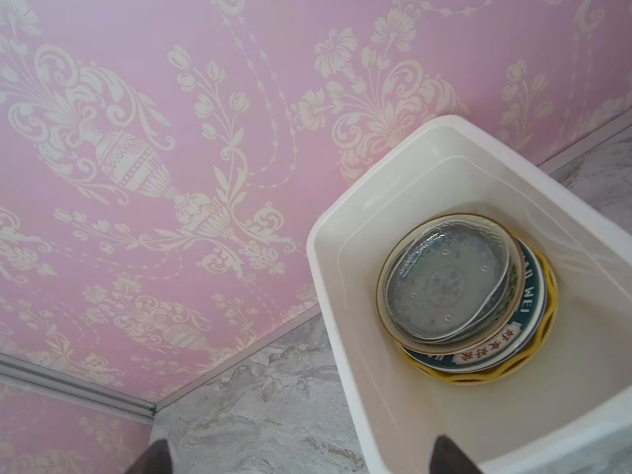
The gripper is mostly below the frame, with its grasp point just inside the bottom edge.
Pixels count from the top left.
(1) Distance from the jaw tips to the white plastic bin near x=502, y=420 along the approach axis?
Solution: 19.4cm
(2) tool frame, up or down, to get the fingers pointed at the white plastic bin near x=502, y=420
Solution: down
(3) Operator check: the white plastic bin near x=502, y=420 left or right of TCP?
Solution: right
